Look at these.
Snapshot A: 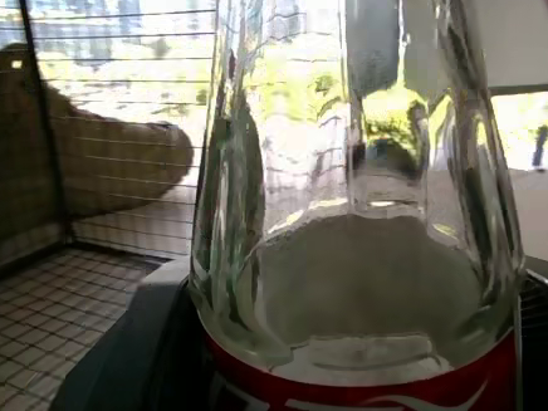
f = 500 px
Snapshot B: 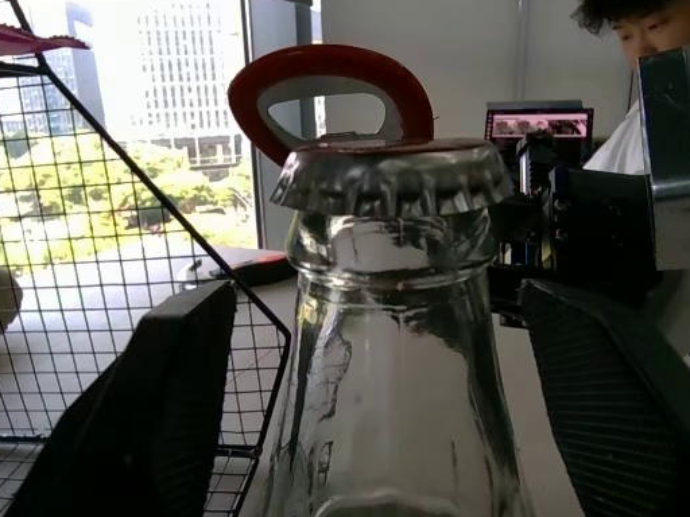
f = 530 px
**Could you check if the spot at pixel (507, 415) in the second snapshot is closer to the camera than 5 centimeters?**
No.

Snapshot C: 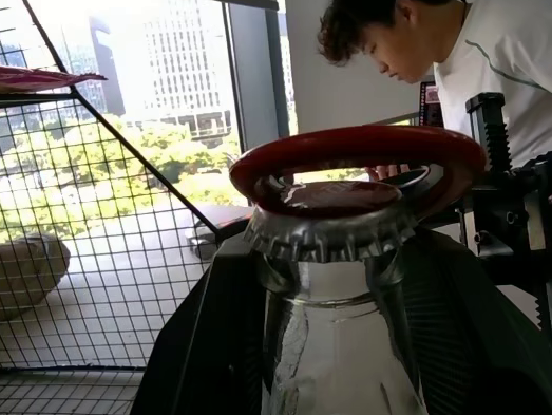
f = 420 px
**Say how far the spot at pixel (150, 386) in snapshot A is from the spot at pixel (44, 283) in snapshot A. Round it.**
That's roughly 28 centimeters.

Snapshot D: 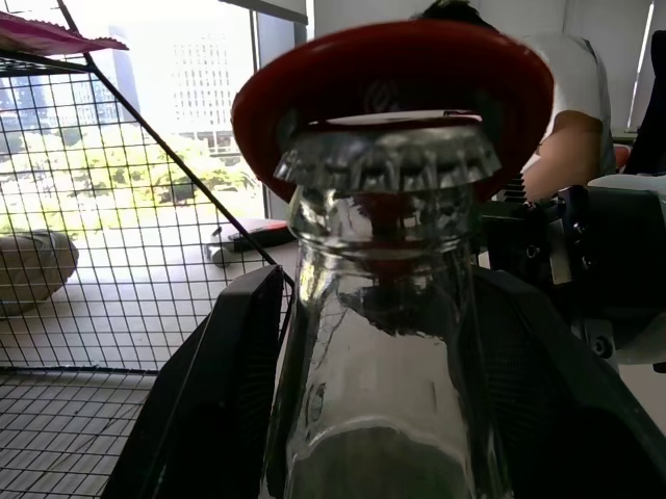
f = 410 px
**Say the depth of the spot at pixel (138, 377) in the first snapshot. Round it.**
I'd estimate 6 centimeters.

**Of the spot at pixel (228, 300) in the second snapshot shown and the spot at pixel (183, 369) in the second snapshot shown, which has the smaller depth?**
It looks like the spot at pixel (183, 369) in the second snapshot shown is nearer.

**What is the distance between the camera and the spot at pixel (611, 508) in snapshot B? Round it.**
That's 7 centimeters.

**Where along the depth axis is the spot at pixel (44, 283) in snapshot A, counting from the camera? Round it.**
Approximately 31 centimeters.

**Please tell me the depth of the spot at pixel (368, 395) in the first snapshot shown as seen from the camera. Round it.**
I'd say 6 centimeters.

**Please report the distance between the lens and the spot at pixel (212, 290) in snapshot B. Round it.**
About 9 centimeters from the camera.

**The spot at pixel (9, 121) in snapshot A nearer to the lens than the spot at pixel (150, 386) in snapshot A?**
No.

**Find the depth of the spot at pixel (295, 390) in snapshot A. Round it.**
The camera is 6 centimeters from the spot at pixel (295, 390) in snapshot A.

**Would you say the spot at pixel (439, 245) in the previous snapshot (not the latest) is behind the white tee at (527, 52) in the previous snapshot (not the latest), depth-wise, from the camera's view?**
No.

